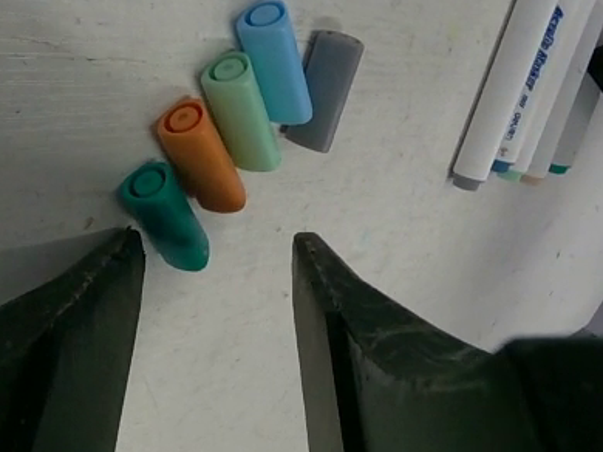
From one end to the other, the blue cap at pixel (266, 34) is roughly 0.03 meters.
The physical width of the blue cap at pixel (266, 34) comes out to 0.01 meters.
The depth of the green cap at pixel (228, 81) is 0.13 meters.
